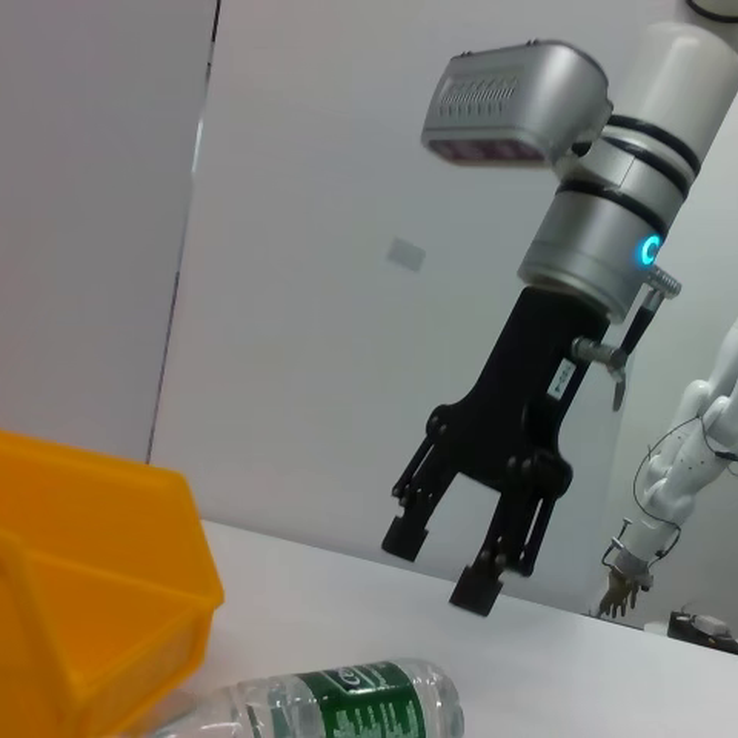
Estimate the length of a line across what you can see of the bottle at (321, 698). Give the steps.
Actual size ≈ 12.8 cm
Opposite edges: (199, 698), (458, 698)
Size in the image = 458 − 199 = 259 px
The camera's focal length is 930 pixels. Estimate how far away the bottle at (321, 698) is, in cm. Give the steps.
Distance = focal length × actual size ÷ size in the image = 930 × 12.8 ÷ 259 = 46.0 cm
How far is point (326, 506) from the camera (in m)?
0.823
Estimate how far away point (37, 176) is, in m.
0.629
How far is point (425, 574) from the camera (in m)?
0.811
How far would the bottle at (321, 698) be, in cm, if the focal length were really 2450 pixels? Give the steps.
Distance = focal length × actual size ÷ size in the image = 2450 × 12.8 ÷ 259 = 121.1 cm
